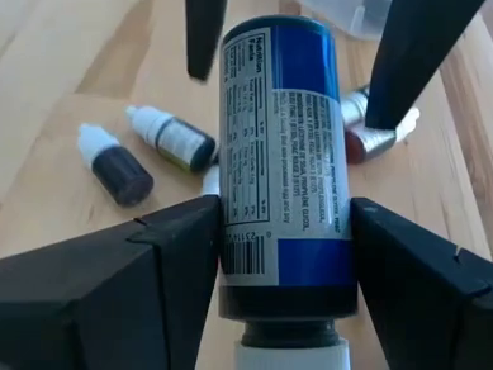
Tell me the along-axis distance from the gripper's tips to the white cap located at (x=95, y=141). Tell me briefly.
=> 8.2 centimetres forward.
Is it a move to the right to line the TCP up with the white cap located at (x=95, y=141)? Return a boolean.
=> false
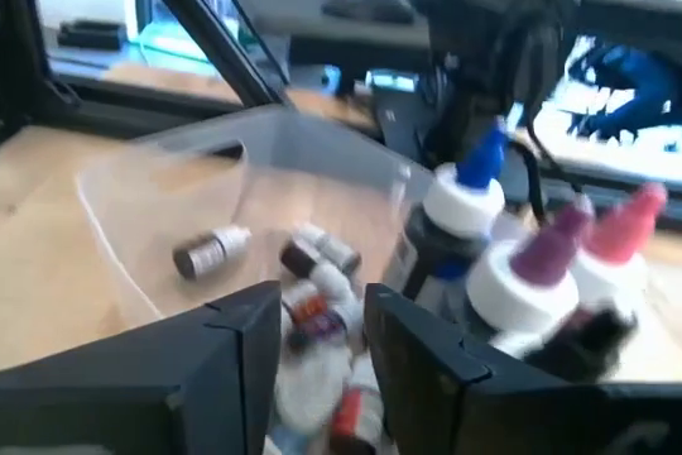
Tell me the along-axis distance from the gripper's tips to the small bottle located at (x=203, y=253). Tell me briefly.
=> 11.1 centimetres forward.
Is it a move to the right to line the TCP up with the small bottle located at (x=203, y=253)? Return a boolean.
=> false
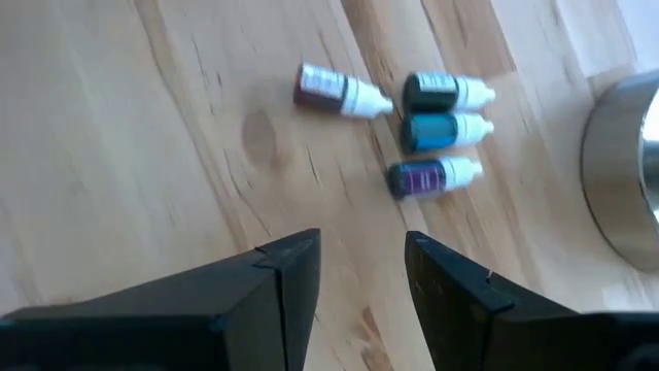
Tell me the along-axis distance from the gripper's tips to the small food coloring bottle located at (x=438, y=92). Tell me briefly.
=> 7.5 centimetres forward.
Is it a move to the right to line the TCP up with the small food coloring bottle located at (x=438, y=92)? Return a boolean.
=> true
